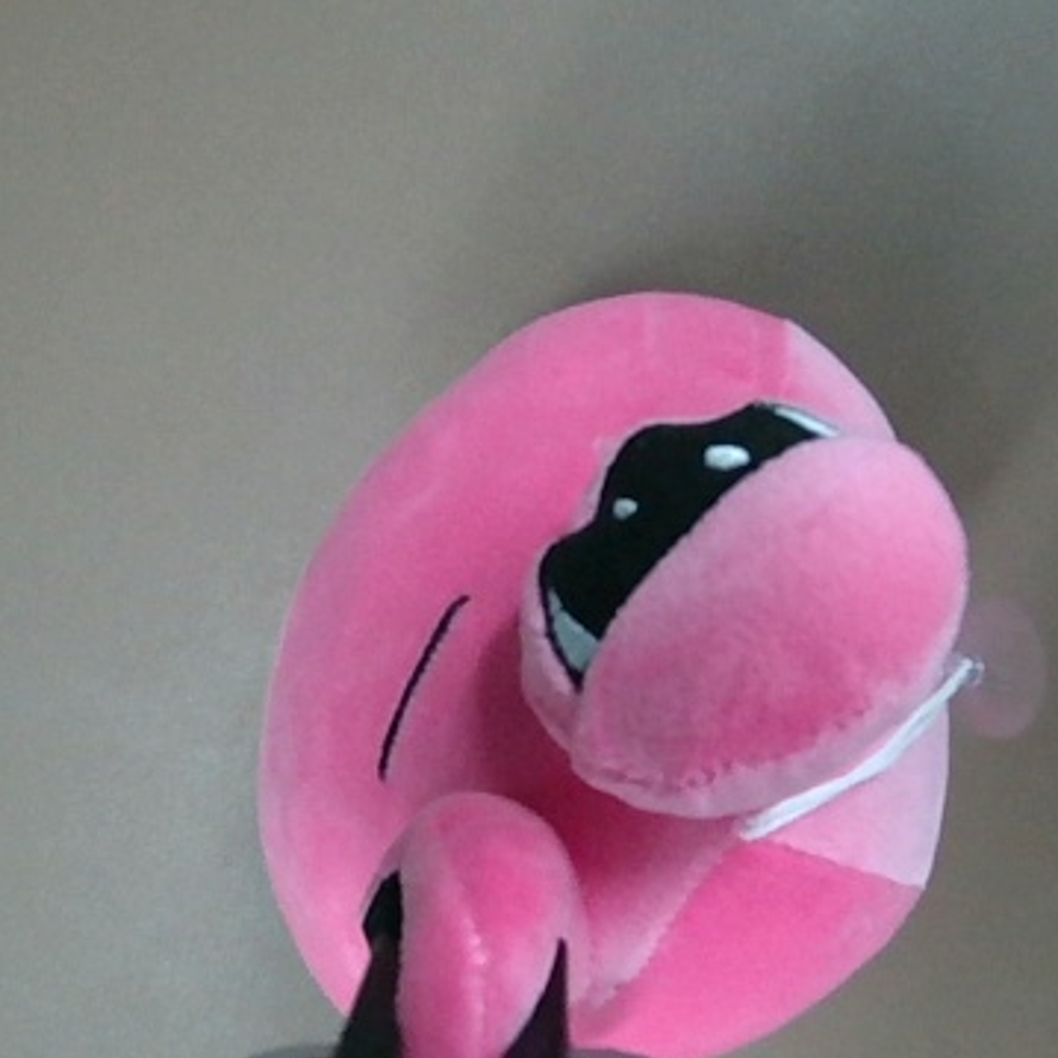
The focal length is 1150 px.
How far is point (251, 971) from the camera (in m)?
0.343
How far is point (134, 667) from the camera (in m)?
0.329
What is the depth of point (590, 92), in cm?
30.7
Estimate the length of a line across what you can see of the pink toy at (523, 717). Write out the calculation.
Actual span ≈ 13.0 cm
Endpoints: (342, 517), (794, 1015)
Apparent span = √((794 − 342)² + (1015 − 517)²) = 673 px
